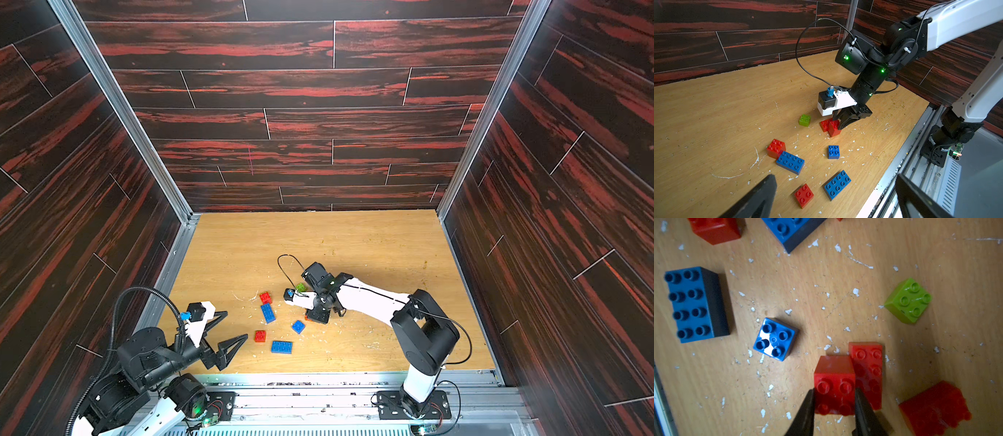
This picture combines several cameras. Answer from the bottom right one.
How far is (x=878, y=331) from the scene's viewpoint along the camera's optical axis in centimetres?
14.0

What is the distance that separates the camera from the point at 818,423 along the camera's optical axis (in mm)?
143

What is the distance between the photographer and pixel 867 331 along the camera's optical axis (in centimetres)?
14.0

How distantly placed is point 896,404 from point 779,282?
0.618 ft

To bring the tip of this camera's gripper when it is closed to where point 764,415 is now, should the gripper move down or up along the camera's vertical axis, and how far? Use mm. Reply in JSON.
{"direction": "down", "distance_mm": 45}

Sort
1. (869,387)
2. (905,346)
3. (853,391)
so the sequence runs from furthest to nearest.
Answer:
1. (905,346)
2. (869,387)
3. (853,391)

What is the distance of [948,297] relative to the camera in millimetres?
142

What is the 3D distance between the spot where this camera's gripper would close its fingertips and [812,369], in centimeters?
4.9

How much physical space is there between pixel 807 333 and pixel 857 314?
60 millimetres

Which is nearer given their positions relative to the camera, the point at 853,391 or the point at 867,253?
the point at 853,391

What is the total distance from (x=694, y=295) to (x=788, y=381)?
4.65 inches

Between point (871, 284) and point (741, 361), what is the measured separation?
16.6 centimetres

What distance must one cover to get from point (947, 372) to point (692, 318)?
278mm

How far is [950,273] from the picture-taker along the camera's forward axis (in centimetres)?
14.1

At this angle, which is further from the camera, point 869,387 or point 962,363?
point 962,363

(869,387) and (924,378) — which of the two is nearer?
(869,387)

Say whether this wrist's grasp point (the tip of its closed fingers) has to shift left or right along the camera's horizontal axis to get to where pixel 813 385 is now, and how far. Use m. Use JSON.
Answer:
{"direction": "left", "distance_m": 0.020}

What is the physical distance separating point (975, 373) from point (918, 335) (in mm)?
85

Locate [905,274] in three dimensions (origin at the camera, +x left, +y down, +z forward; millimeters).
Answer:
(-84, -54, 139)

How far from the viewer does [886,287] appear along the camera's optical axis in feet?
0.455

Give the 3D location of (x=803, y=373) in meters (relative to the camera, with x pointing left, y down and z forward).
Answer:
(0.031, 0.050, 0.139)

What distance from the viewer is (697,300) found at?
0.112 m

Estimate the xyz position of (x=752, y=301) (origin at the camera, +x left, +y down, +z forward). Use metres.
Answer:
(0.085, -0.025, 0.133)

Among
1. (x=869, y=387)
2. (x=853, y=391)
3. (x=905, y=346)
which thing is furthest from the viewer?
(x=905, y=346)

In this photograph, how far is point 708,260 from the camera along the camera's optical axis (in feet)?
0.423

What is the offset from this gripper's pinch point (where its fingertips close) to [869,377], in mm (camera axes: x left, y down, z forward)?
(-38, -4, 27)

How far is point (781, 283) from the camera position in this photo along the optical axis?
13.3 centimetres
